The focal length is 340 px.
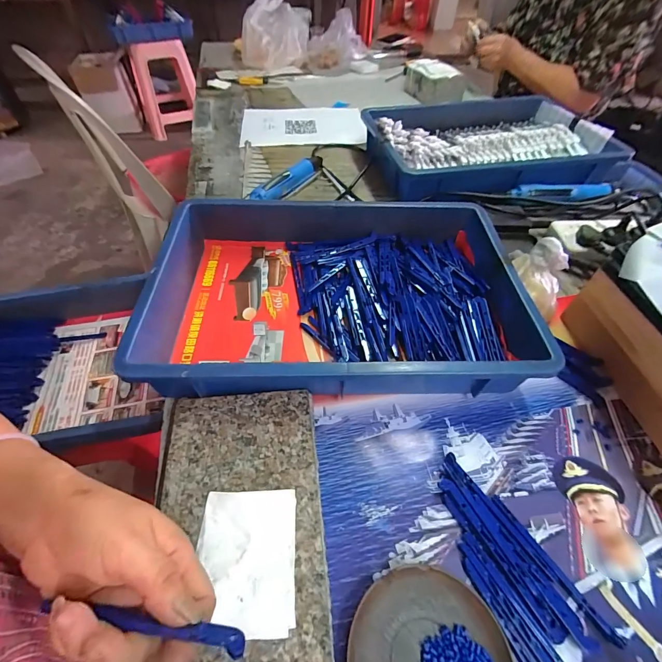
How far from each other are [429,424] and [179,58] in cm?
274.5

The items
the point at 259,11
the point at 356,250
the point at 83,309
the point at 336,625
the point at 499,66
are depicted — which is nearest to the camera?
the point at 336,625

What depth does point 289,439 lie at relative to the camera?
1.070 feet

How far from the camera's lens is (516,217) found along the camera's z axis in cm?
55.1

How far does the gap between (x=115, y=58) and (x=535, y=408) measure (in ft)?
9.560

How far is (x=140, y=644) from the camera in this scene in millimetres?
189

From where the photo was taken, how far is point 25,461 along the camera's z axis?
0.788 ft

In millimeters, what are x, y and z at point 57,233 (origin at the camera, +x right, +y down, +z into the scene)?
(-1266, -451, 1578)

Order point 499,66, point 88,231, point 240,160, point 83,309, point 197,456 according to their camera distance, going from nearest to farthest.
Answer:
point 197,456, point 83,309, point 240,160, point 499,66, point 88,231

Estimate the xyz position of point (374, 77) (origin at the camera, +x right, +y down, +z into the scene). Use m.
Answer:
(0.138, -0.806, 1.082)

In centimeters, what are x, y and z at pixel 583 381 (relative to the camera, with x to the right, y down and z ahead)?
(30.0, 6.0, 40.4)

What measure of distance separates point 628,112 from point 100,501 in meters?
1.702

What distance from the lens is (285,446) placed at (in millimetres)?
323

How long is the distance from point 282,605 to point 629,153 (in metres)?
0.850

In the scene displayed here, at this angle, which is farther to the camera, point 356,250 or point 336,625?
point 356,250

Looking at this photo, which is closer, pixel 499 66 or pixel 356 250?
pixel 356 250

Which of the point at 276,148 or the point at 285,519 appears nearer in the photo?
the point at 285,519

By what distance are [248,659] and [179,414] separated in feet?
0.658

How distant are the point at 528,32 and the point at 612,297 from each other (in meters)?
1.049

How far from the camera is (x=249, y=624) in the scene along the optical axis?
9.46 inches

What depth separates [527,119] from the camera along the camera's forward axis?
78.9cm

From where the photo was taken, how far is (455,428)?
0.367 meters

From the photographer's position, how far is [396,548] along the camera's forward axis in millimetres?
295
